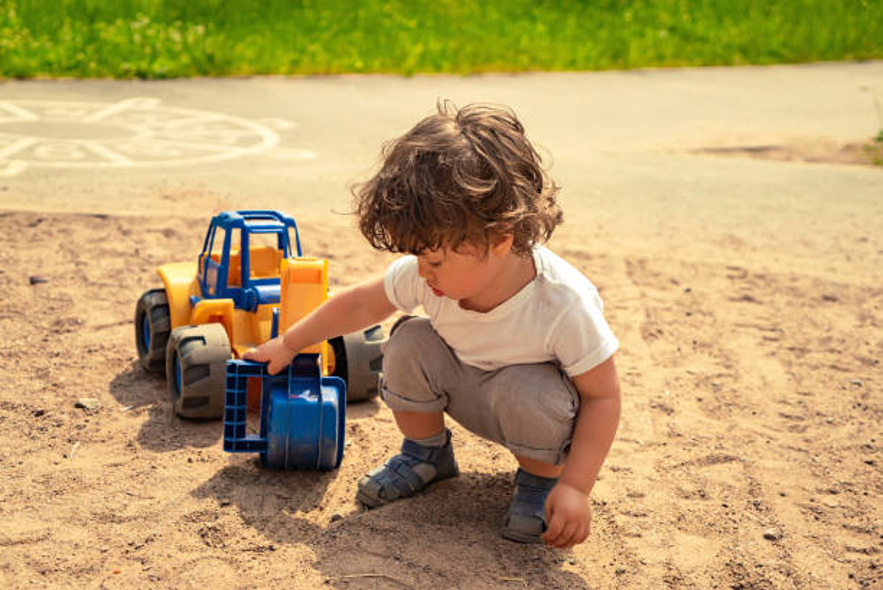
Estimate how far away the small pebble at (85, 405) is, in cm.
296.3
